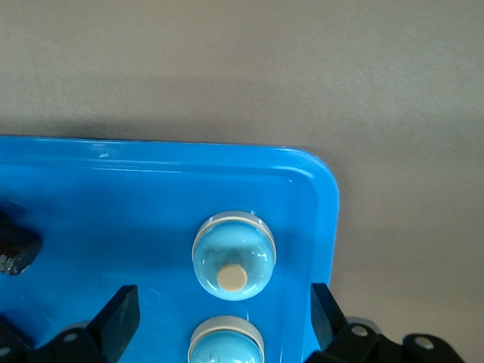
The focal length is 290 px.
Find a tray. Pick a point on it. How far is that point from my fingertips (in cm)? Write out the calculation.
Where the fingertips would meet: at (224, 289), depth ≈ 16.4 cm
Tray: at (118, 209), depth ≈ 22.5 cm
Ahead = object depth - fingertip depth = 22.5 - 16.4 = 6.1 cm
Right of the fingertips ≈ -8.6 cm
Down from the fingertips ≈ -3.9 cm
Distance = √(ahead² + right² + down²) = √(6.1² + (-8.6)² + (-3.9)²) = 11.2 cm
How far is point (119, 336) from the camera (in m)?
0.13
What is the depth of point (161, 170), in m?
0.22
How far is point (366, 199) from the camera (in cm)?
22.0
